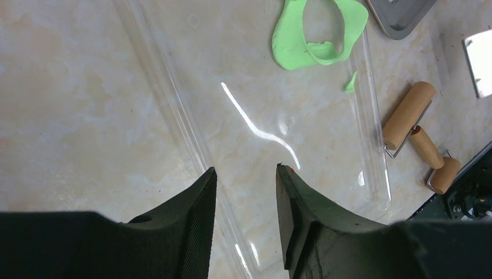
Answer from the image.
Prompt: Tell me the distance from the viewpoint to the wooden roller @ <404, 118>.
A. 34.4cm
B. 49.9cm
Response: A

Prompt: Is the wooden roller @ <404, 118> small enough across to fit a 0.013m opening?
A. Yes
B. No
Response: B

